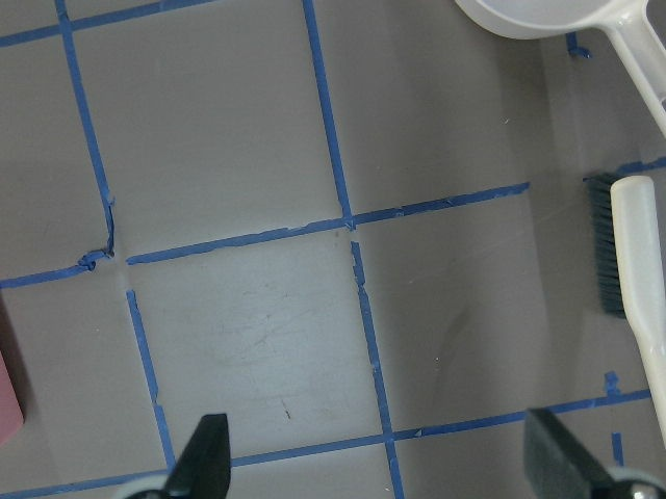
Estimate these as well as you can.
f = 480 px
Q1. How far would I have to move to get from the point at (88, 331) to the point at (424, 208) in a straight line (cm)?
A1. about 38.1cm

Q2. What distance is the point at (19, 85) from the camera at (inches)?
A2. about 19.1in

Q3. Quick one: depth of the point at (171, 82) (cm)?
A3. about 48.2cm

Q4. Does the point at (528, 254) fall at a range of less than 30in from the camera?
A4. yep

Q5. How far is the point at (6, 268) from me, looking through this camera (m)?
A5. about 0.512m

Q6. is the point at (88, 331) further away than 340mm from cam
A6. yep

